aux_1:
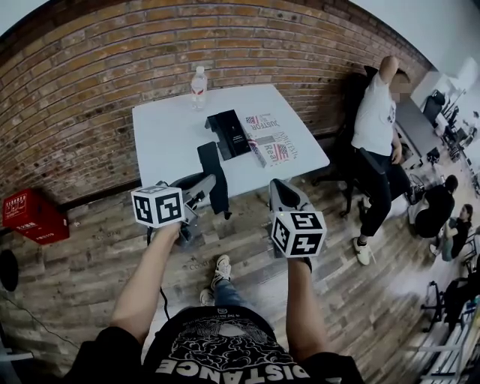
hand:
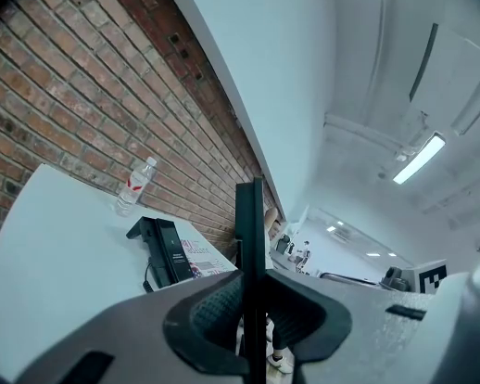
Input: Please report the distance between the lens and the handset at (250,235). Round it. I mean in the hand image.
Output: 0.10 meters
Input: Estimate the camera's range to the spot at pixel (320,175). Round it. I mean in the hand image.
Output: 3.16 meters
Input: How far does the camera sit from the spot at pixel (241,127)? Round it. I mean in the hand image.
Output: 0.90 meters
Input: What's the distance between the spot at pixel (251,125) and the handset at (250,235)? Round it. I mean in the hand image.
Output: 0.78 meters
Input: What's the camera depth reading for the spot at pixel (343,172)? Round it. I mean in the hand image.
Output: 2.87 meters
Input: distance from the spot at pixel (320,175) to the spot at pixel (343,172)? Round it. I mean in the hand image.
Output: 0.55 meters
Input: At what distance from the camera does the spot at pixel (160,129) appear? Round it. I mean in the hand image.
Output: 0.55 meters
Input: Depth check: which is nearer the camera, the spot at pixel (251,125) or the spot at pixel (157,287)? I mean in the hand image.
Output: the spot at pixel (157,287)
